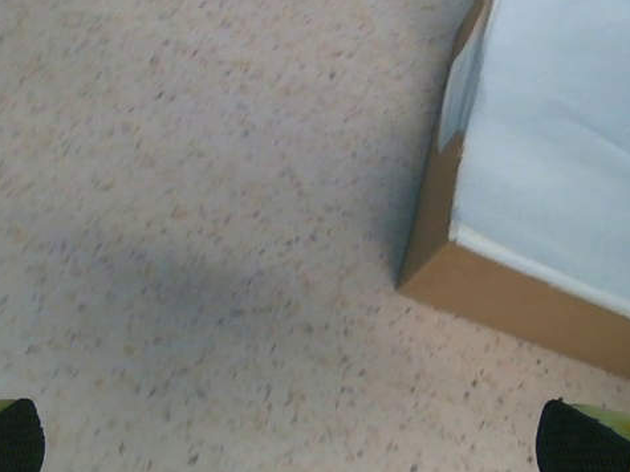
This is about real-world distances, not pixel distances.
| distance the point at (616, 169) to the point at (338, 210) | 0.127 metres |
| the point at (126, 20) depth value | 0.298 metres |
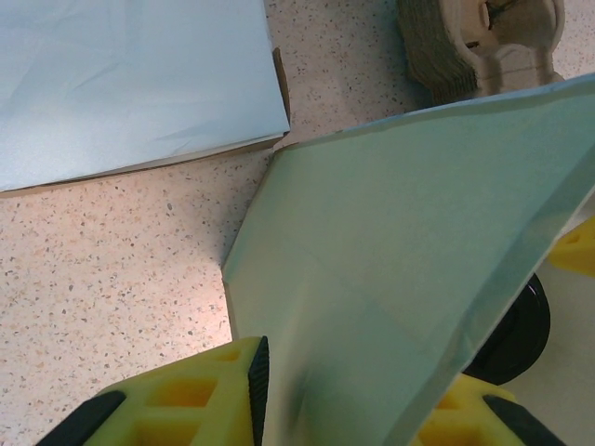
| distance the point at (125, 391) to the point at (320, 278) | 0.060 metres |
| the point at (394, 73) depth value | 0.335 metres |
